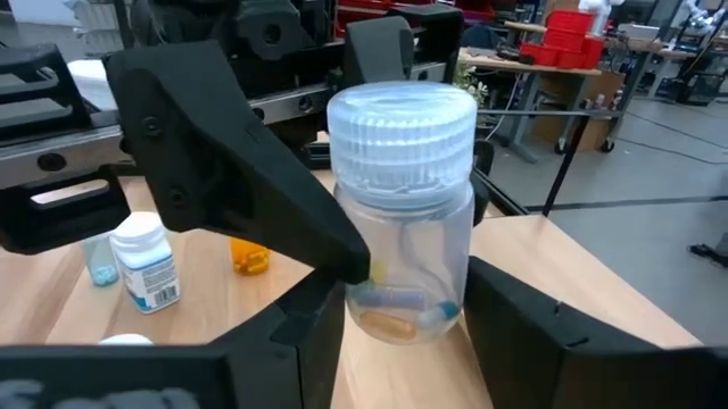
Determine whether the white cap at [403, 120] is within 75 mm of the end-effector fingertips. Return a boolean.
true

